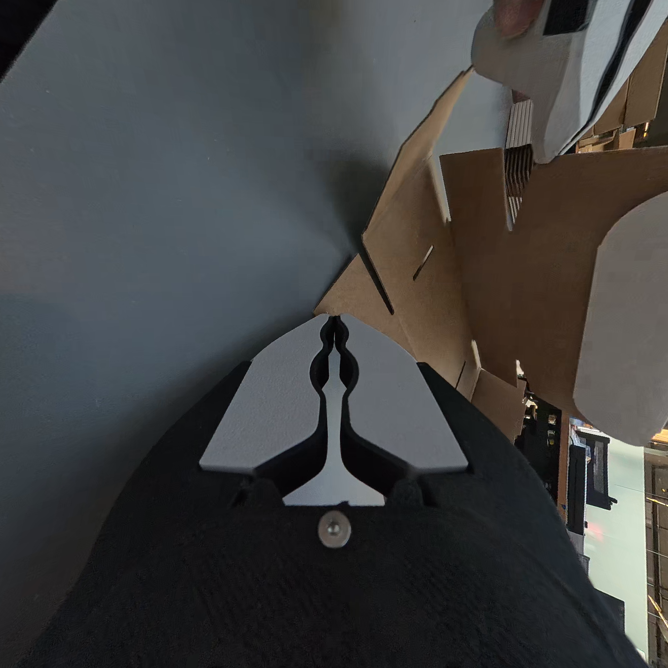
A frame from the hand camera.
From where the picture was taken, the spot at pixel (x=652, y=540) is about 483.6cm away.
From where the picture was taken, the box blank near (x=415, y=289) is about 21.0cm away.
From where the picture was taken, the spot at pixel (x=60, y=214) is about 7.2cm away.
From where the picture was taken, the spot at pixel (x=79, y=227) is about 7.4cm away.
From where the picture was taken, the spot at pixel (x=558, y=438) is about 146.4cm away.
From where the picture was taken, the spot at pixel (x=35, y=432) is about 6.9cm away.
